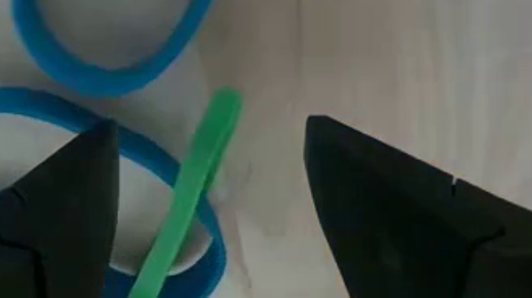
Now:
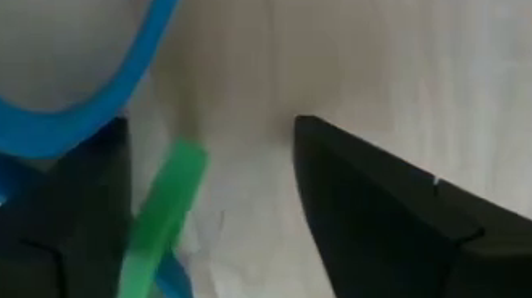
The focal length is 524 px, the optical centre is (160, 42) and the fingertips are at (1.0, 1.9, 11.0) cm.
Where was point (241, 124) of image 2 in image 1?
[268, 90]
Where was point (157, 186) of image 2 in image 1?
[203, 122]
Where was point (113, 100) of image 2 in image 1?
[159, 65]
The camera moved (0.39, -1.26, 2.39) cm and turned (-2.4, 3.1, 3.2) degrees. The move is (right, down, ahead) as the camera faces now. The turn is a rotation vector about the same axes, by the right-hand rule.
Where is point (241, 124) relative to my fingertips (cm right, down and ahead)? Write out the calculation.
Same point in image 1: (268, 90)
Lens distortion: small
With the camera's turn undone = (268, 90) rotated by (2.4, -3.1, -3.2) degrees = (240, 62)
Shift in y = 62 − 124 = -62 px
Pixels from centre = 62 − 42 = 20 px
Depth = (focal length × move down − pixels from centre × move ahead) / shift = (524 × (-1.26) − 20 × 2.39) / (-62) = (-660.24 − 47.8) / (-62) = -708.04 / (-62) = 11.4 cm
Right of the camera = (x − centre x) × depth / focal length = (241 − 160) × 11.4 / 524 = 1.8 cm
Down from the camera = (y − centre y) × depth / focal length = (124 − 42) × 11.4 / 524 = 1.8 cm
Offset = (right, down, depth) − fingertips = (1.8, 1.8, 11.4) − (1.0, 1.9, 11.0) = (0.8, -0.1, 0.4) cm
Is that point where the fingertips would close? yes
